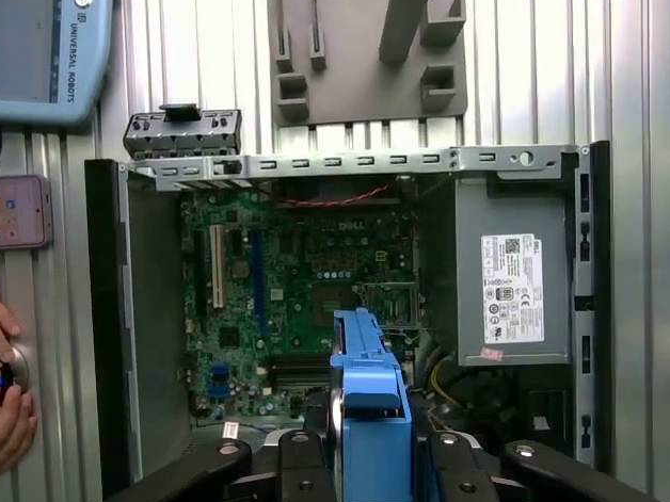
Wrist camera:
Which one is closer up, the grey power-supply box at pixel (510, 284) or pixel (229, 104)? -> The grey power-supply box at pixel (510, 284).
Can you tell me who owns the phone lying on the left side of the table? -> I can't tell who owns the phone from this image.
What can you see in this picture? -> I see an open desktop computer case with a green motherboard and a grey power supply, and my gripper is holding a blue part above it on a ribbed metal table.
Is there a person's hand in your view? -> Yes, at the left edge.
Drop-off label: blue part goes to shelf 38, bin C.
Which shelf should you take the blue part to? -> The blue part should go to shelf 38.
Tell me the distance between the grey power-supply box at pixel (510, 284) and pixel (281, 289). Roughly is fine. -> ~231 millimetres.
Looking at this photo, what's the depth of pixel (43, 104)? Roughly is fine. -> ~427 millimetres.
